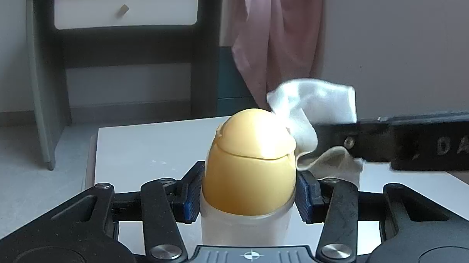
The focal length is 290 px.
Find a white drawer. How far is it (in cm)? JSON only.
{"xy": [103, 9], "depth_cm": 97.9}
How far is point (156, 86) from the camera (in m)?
1.649
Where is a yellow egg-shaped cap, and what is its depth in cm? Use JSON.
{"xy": [257, 133], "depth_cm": 10.8}
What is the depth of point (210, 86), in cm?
135.3
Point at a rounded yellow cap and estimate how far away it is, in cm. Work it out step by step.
Position in the image: (251, 166)
Endpoints: (245, 214), (256, 108)
Size in the image = √((256 - 245)² + (214 - 108)²) = 107 px
Actual size ≈ 4.1 cm
Distance from the camera = focal length · actual size / size in the image = 290 · 4.1 / 107 = 11.1 cm
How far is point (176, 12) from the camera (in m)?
1.096
